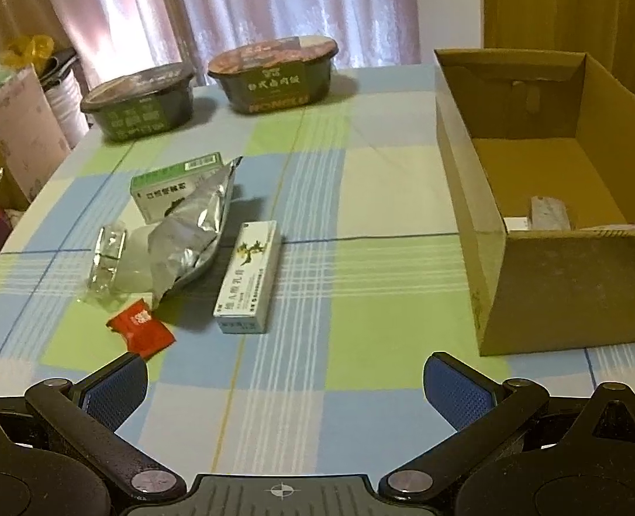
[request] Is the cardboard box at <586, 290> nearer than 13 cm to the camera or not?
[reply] Nope.
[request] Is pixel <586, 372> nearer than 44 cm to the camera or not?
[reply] Yep.
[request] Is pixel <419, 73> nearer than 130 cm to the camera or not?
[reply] Yep.
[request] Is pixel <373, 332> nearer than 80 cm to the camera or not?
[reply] Yep.
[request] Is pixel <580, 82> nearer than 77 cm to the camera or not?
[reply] Yep.
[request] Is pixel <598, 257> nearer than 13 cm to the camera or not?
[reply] Nope.
